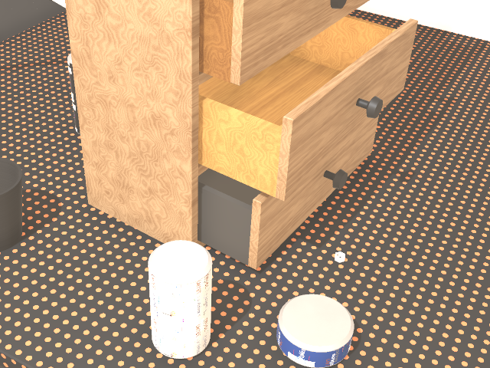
> Report the depth value at the can @ [180, 298]. In millimetres, please. Number only.
681
> What distance separates pixel [64, 18] from the camera, in millimetres? Number only.
1460
> Report the depth value at pixel [186, 3]. In millimetres, please. Number only.
674
> Pixel [295, 212] is further than pixel [145, 21] by how much, in millimetres? Number only.
166
> How far off is pixel [129, 215] from whoever took this picture, in millimetres? Number only.
909
> Checking: how far is pixel [142, 225] from my camera right now, in millimetres? Number only.
902
